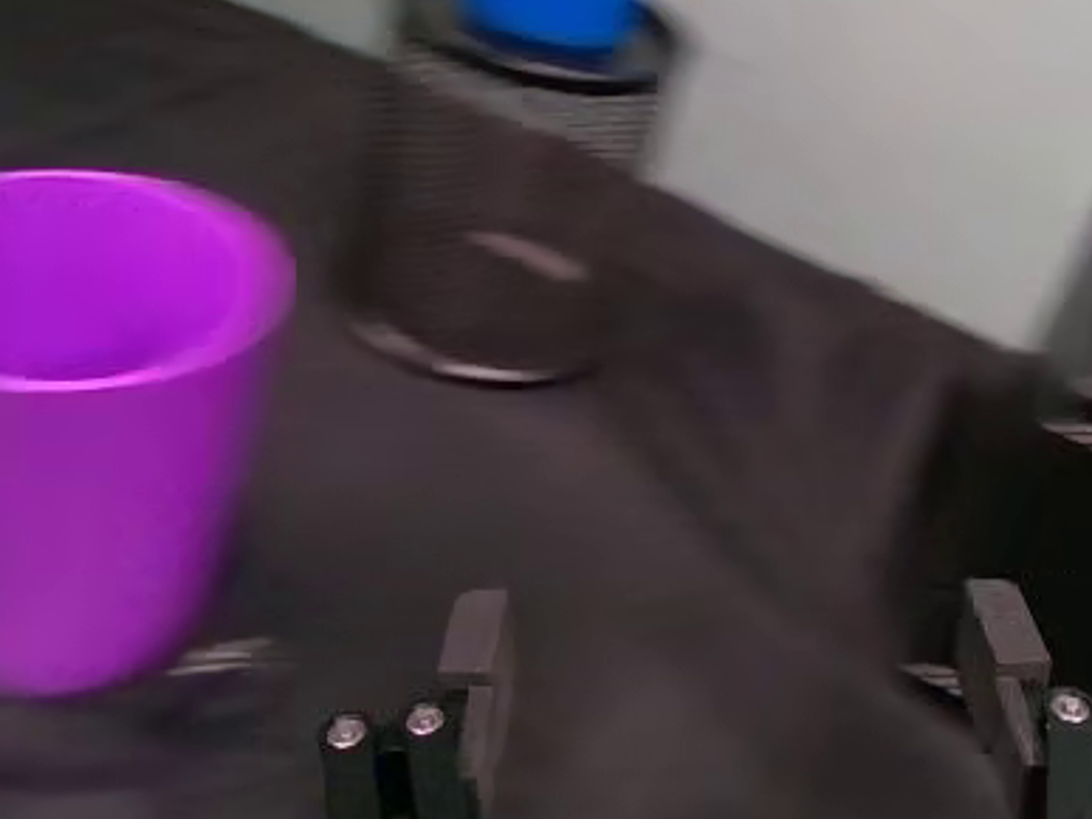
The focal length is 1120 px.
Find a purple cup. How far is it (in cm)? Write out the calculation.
Pixel: (52, 340)
Opposite edges: (7, 173), (181, 639)
Apparent span = sqrt((181 - 7)**2 + (639 - 173)**2) = 497 px
Physical span ~ 9.4 cm
Depth = focal length * physical span / apparent span = 1120 * 9.4 / 497 = 21.2 cm
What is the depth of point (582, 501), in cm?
28.6
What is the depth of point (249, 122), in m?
0.41
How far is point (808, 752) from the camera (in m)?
0.24
